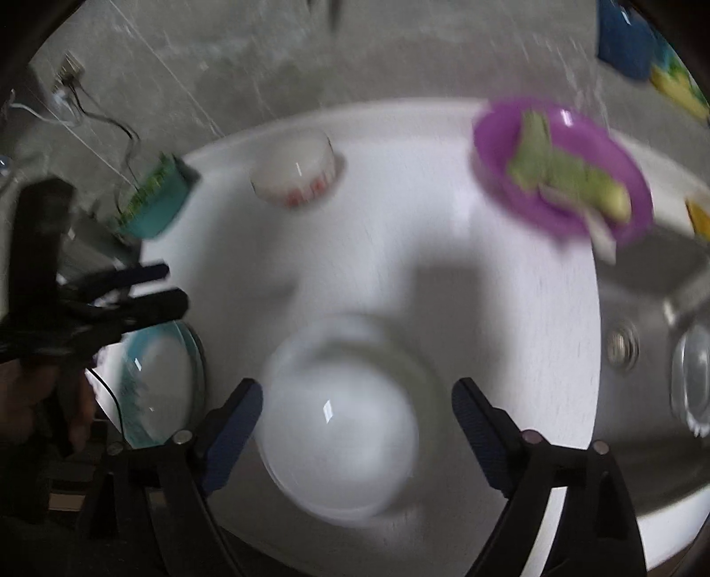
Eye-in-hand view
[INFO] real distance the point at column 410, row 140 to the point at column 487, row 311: 24.7 cm
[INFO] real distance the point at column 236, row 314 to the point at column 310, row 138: 23.1 cm
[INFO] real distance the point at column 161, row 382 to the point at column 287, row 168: 31.5 cm
